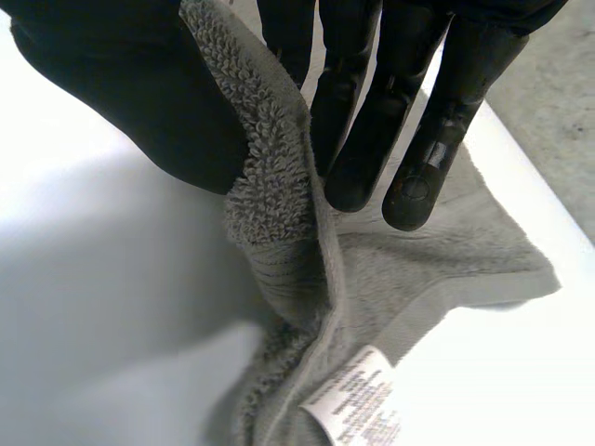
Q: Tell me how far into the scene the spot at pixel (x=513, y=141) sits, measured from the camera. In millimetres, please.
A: Estimated at 600 millimetres.
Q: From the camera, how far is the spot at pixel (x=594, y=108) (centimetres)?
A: 53 centimetres from the camera.
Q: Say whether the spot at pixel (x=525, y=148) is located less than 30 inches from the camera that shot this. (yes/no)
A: yes
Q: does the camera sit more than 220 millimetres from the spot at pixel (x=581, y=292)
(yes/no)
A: yes
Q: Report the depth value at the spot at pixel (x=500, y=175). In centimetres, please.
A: Looks like 50 centimetres.
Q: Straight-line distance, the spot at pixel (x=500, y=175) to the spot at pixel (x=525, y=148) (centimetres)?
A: About 15 centimetres.
